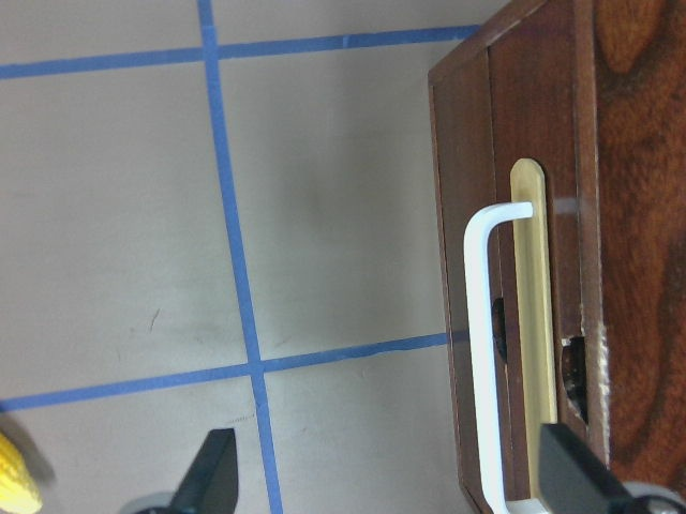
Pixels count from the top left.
If the robot grabbed at the view's centre and missed the corn near [19, 497], on which side of the corn near [19, 497] did that attempt land, left or right?

right

Suppose something hits the white handle near [479, 227] on the side opposite the corn near [19, 497]. Does the white handle near [479, 227] move right or left in the image?

left

Suppose two grippers wait at opposite side edges of the image. Which one, left or right, has the longer reach to the white handle near [479, 227]?

left

Towing the white handle near [479, 227] and the corn near [19, 497] away from the lens together, is the white handle near [479, 227] the trailing one?

yes

